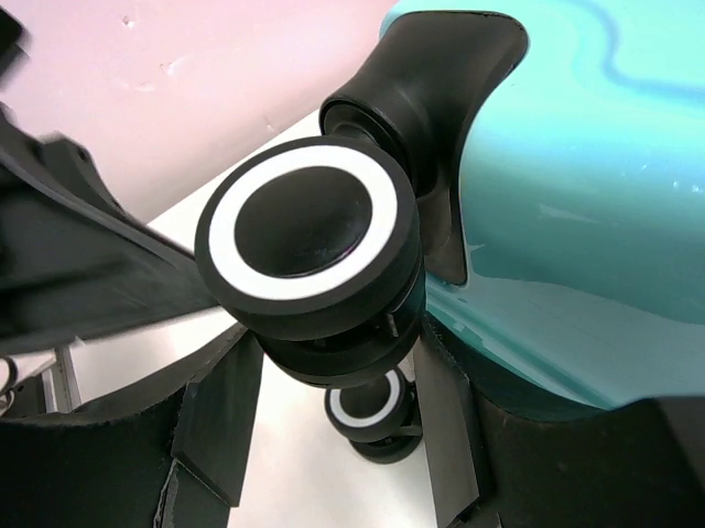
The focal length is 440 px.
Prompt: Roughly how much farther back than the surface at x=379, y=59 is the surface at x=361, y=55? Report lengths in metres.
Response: 0.507 meters

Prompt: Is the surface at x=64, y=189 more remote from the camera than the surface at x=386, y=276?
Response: Yes

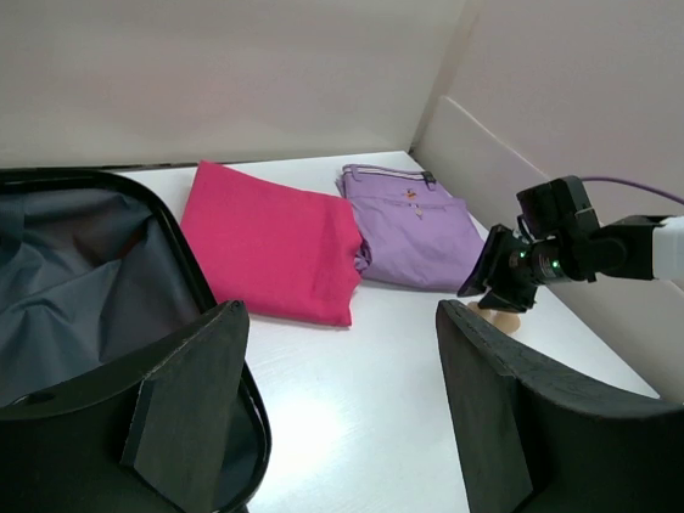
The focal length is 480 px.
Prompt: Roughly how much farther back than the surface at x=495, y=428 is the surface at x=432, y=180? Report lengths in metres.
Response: 0.863 meters

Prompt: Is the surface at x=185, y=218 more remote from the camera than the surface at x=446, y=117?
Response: No

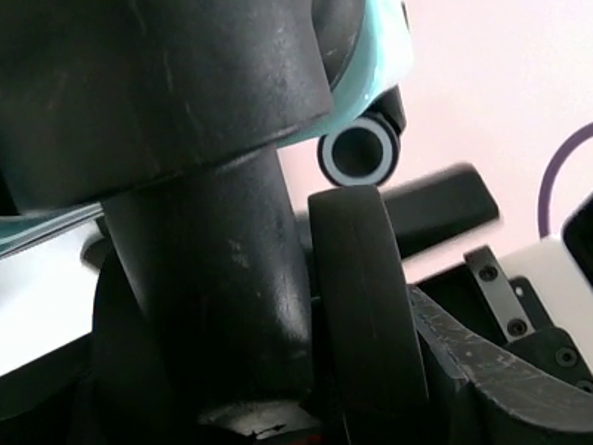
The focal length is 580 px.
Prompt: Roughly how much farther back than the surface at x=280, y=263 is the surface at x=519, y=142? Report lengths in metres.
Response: 0.641 meters

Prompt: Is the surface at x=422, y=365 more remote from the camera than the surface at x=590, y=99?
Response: No

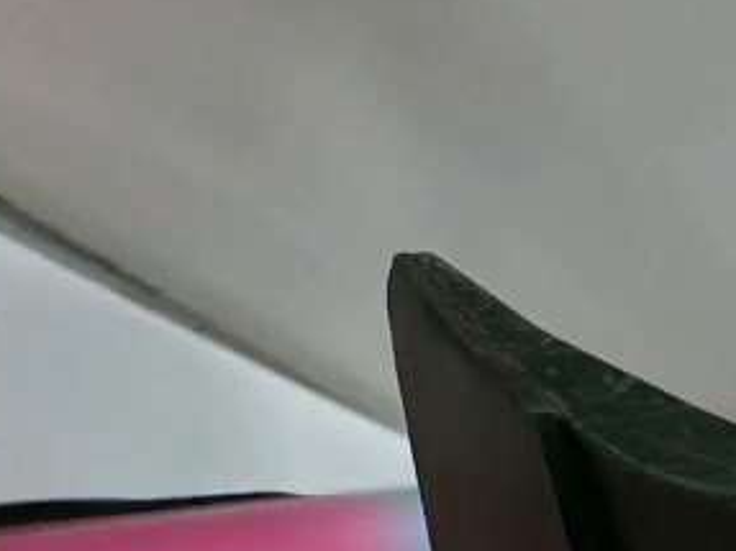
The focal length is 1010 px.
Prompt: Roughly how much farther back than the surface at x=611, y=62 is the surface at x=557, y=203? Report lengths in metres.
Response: 0.101 meters

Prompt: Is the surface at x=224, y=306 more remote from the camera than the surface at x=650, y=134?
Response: Yes

